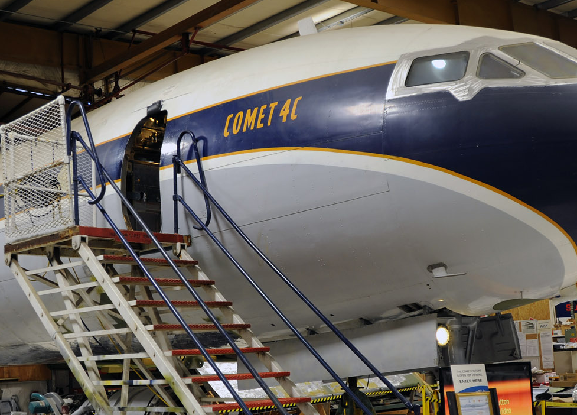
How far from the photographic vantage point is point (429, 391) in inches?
476

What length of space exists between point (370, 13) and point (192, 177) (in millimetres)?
9220

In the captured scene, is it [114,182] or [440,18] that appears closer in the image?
[114,182]

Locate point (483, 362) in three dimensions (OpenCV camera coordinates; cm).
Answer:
(173, 137, 655)

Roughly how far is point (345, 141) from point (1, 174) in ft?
19.9

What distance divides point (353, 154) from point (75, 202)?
2.92 metres

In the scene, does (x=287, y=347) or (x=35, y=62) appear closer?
(x=287, y=347)

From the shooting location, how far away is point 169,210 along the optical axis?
754 cm

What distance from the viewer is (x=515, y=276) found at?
20.3ft

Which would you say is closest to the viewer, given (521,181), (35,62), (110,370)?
(521,181)

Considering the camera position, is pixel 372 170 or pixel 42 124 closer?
pixel 372 170

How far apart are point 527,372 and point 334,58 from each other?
346cm

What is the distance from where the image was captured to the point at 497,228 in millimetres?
5886

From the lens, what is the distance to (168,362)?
5968 millimetres

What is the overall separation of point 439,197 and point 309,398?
6.30 feet

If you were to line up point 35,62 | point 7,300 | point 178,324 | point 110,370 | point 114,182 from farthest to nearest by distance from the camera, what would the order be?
point 35,62, point 110,370, point 7,300, point 114,182, point 178,324

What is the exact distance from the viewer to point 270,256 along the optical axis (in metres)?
6.91

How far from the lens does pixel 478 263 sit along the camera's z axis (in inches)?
240

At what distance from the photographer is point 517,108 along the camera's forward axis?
5829 millimetres

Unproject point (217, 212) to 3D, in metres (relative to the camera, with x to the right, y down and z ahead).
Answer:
(-0.66, 0.05, 7.12)

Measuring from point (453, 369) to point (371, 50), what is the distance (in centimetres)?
284

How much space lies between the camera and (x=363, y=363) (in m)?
6.60

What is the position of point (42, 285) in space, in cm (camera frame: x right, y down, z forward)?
(-305, 98, 953)
